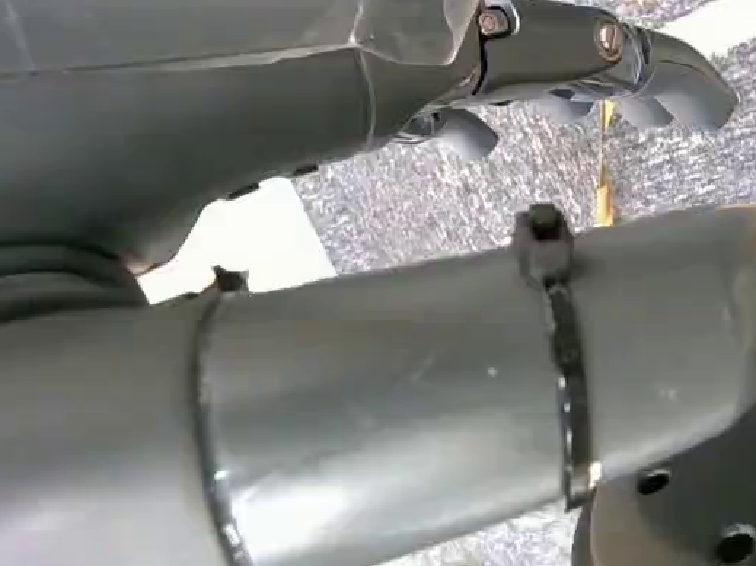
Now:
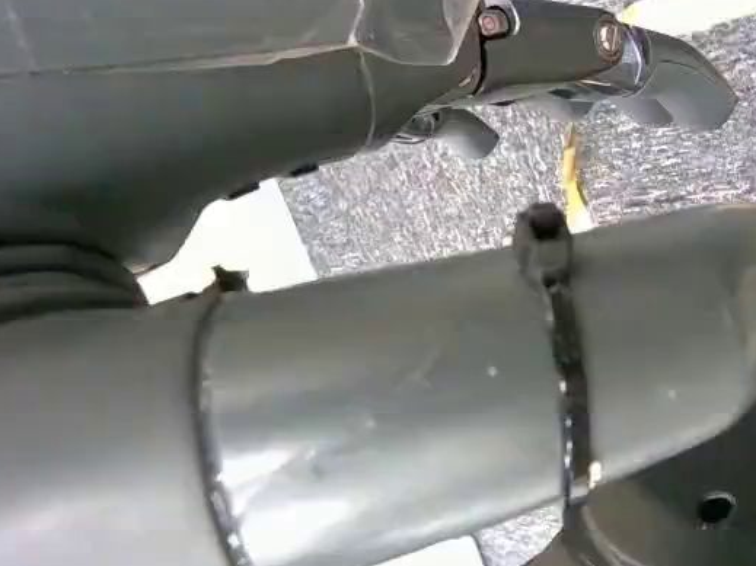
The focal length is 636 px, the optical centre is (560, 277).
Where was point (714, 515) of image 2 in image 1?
[735, 555]
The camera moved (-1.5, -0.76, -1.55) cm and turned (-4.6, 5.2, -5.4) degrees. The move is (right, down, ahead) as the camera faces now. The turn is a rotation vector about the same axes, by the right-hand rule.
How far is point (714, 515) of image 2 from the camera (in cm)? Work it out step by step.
Match in image 1: (735, 555)
Lens distortion: small
Without the rotation = (735, 555) rotated by (4.6, -5.2, 5.4) degrees = (647, 503)
Disparity in x = 647 − 714 = -67 px
Pixels from centre = 647 − 560 = 87 px
Depth = (focal length × move right − pixels from centre × move ahead) / disparity = (636 × (-1.5) − 87 × (-1.55)) / (-67) = (-954 − (-134.85)) / (-67) = -819.15 / (-67) = 12.2 cm
